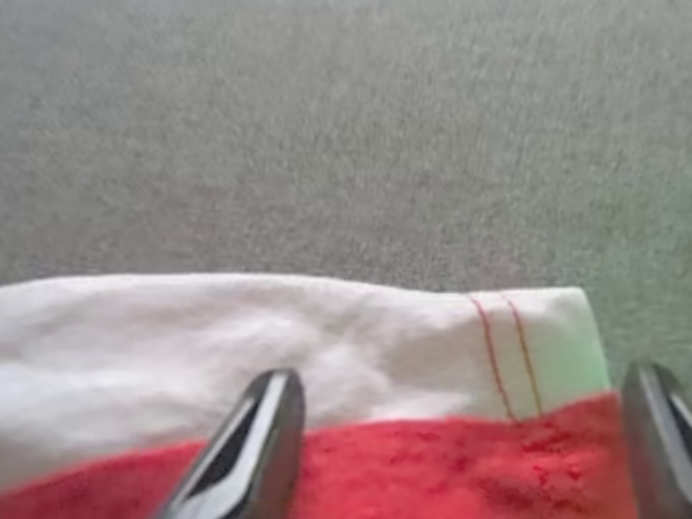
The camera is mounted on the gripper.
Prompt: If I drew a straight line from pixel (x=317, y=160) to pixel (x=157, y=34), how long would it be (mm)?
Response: ~73 mm

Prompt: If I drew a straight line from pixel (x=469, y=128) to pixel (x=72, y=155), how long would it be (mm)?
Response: ~101 mm

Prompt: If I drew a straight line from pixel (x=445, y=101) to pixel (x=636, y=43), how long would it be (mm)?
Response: ~45 mm

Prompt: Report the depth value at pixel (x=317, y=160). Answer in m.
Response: ~0.184 m

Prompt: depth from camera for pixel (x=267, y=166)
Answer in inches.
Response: ~7.4 in

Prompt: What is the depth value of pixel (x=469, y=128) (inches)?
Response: ~6.9 in

